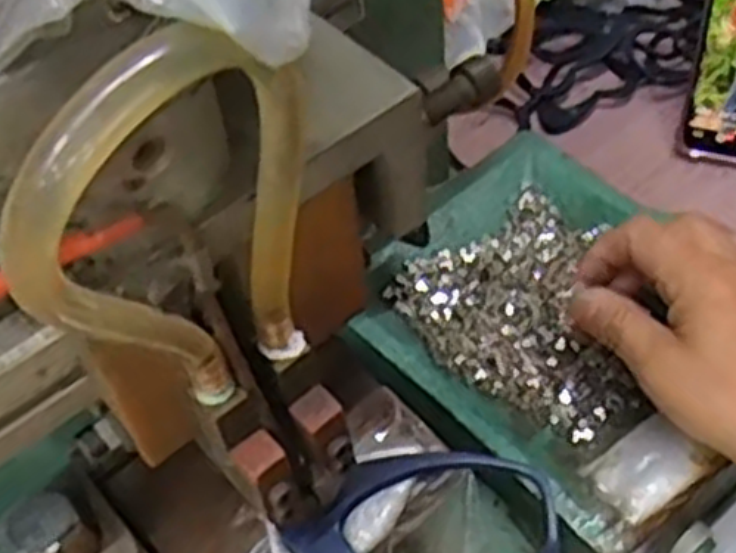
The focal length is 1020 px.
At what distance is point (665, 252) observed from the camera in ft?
1.289

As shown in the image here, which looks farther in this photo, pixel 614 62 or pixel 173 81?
pixel 614 62

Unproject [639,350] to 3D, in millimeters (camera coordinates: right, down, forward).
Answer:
(108, 29, 398)

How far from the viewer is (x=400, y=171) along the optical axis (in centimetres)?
24.4

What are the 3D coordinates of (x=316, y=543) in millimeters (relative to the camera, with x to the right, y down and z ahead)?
(-13, 71, 274)

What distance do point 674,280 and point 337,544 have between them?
0.185m

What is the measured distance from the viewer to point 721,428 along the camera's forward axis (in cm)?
37.7

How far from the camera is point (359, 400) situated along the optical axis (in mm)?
302

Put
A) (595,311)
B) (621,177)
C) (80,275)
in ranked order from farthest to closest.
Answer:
(621,177)
(595,311)
(80,275)

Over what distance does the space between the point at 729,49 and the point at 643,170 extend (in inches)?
3.43

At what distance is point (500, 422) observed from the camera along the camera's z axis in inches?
16.71

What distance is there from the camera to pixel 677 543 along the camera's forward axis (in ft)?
1.413

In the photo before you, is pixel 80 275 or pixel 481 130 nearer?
pixel 80 275

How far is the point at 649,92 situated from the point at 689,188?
3.06 inches

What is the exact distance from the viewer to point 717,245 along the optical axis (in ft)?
1.374

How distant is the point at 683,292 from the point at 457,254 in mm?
134

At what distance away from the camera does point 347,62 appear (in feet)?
0.776

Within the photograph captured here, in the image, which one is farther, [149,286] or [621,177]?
[621,177]

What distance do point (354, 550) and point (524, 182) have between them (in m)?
0.283

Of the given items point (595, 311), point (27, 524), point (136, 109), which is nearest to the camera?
point (136, 109)

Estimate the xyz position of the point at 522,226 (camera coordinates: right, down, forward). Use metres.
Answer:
(0.077, -0.025, 0.503)

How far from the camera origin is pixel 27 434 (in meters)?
0.231

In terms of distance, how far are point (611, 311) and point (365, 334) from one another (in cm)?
11.3
